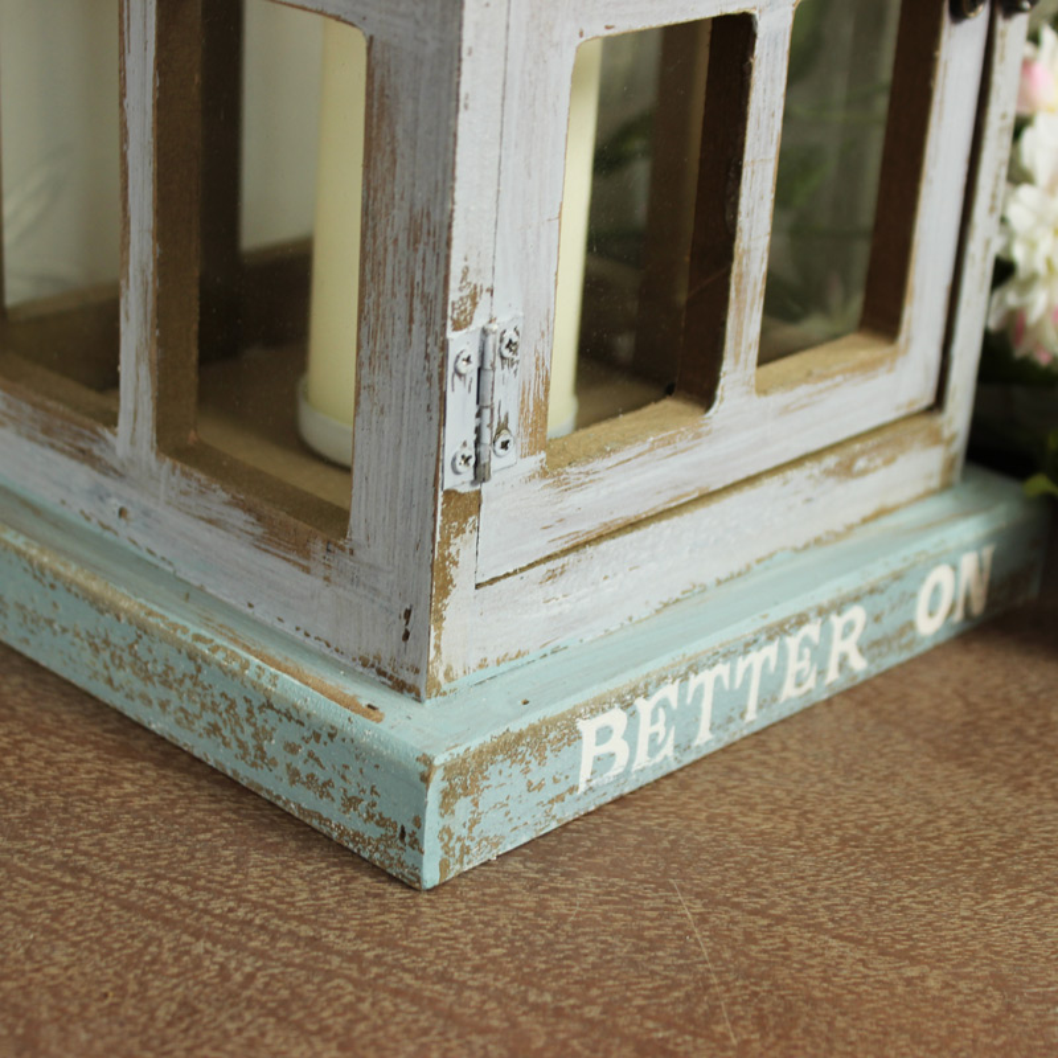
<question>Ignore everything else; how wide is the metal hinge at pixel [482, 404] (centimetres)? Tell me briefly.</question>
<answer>Around 1.2 cm, I'd say.</answer>
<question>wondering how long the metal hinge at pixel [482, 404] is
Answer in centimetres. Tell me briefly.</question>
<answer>That's around 2.8 cm.</answer>
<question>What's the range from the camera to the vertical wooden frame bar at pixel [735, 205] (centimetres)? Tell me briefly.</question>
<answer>It's about 50.3 cm away.</answer>
